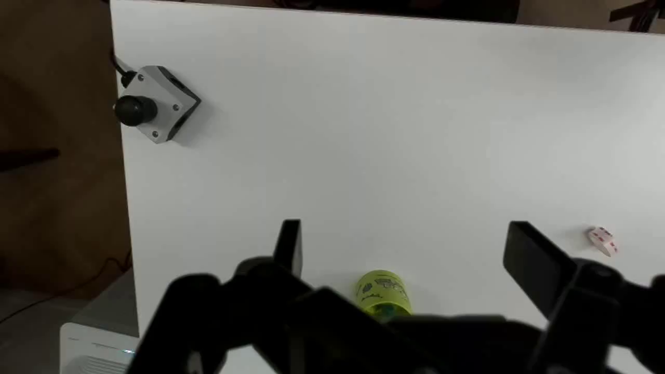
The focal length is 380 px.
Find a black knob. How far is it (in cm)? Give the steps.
Position in the image: (135, 109)
Edges: (134, 126), (136, 96)
Apparent size = √((136 − 134)² + (126 − 96)²) = 30 px
Physical size ≈ 3.8 cm
Depth = focal length × physical size ÷ apparent size = 380 × 3.8 ÷ 30 = 48.1 cm
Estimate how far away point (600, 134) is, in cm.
54.7
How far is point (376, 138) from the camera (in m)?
0.56
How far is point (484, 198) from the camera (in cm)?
58.1
